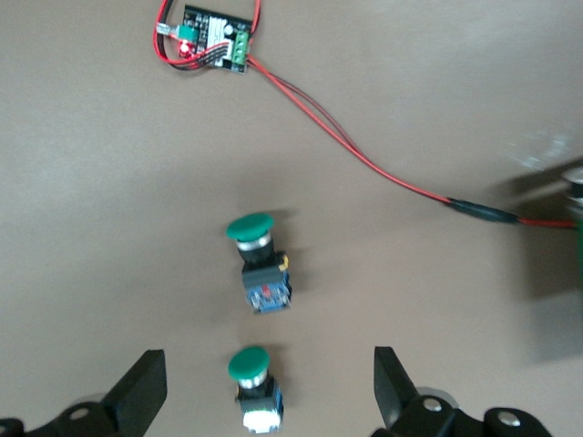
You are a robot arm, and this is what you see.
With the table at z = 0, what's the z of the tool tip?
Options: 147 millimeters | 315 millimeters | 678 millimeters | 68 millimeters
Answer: 147 millimeters
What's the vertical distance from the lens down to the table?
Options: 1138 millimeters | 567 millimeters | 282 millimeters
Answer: 282 millimeters
